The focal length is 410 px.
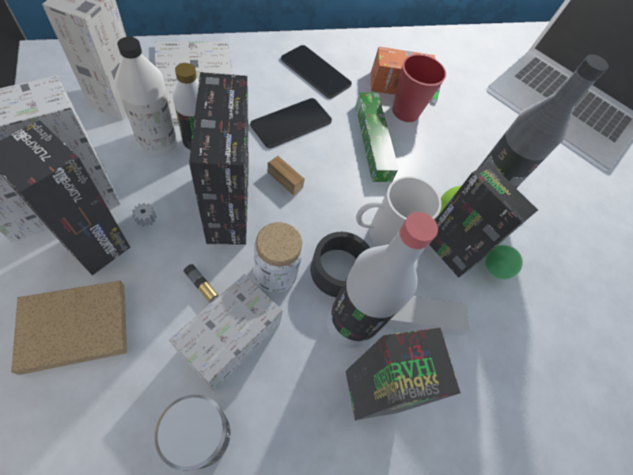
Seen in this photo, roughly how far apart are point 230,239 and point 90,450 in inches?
12.98

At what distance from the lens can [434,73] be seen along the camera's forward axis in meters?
0.81

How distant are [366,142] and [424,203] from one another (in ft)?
0.62

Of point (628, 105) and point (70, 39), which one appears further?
point (628, 105)

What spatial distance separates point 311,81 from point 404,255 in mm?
592

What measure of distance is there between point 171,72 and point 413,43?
0.57 meters

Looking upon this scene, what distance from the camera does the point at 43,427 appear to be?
509mm

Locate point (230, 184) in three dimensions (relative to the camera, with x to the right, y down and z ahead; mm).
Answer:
(-109, -68, 518)

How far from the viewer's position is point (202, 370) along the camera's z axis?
19.80 inches

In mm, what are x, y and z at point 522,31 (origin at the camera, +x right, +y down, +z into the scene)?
(543, -543, 1072)

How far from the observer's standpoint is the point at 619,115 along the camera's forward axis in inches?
36.96

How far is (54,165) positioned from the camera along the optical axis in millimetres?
437

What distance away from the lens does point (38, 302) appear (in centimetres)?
55.8

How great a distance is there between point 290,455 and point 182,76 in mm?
549

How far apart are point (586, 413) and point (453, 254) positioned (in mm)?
303

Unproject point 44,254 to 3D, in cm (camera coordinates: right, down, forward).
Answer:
(-40.9, 2.6, 61.3)

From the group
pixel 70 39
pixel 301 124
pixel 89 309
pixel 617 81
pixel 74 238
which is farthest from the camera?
pixel 617 81

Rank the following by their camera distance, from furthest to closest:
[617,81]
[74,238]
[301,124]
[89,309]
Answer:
[617,81]
[301,124]
[89,309]
[74,238]

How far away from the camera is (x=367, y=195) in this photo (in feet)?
2.46

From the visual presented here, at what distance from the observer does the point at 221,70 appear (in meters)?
0.83

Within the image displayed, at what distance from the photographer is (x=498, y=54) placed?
100.9 cm

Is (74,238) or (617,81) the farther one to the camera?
(617,81)

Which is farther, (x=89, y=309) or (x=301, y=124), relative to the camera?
(x=301, y=124)
